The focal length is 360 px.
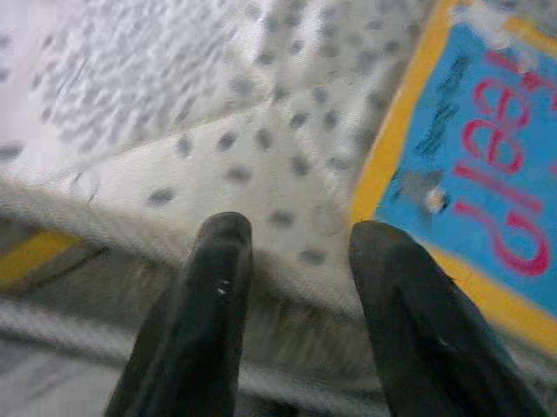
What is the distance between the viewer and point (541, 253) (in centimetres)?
11.9

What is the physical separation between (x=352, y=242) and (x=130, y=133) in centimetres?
8.4

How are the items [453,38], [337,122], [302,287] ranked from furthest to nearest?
[453,38], [337,122], [302,287]

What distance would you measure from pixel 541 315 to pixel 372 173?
2.67 inches

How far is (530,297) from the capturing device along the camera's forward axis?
0.363ft

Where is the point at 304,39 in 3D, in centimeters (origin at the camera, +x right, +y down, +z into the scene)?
(1.0, -7.1, 15.0)

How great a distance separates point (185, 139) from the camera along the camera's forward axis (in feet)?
0.408

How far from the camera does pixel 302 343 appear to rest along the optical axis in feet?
0.352

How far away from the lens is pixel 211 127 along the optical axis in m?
0.128

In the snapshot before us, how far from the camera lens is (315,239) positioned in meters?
0.112

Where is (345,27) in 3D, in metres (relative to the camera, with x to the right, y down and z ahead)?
(0.028, -0.079, 0.156)

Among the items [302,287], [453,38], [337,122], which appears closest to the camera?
[302,287]

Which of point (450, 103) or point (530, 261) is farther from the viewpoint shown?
point (450, 103)

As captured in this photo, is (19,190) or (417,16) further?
(417,16)

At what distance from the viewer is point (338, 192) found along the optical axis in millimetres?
122

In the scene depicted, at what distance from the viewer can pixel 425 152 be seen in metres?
0.130

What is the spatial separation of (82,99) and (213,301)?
10.3cm

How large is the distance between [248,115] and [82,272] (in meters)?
0.076

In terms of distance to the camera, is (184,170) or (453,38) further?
(453,38)

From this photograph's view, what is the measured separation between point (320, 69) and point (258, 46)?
0.090 ft

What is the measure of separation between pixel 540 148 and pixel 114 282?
0.537 feet

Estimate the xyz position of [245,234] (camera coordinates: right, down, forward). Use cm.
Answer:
(-0.9, 0.7, 9.7)

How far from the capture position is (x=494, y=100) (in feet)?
0.483
